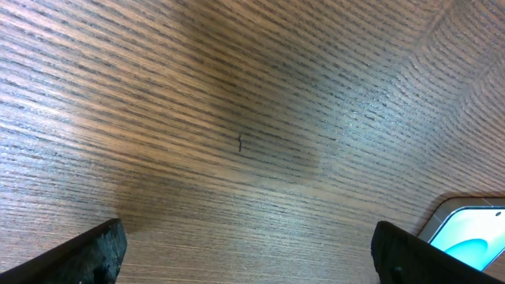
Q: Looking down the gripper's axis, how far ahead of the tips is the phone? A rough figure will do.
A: Approximately 4 centimetres
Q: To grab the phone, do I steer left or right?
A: Right
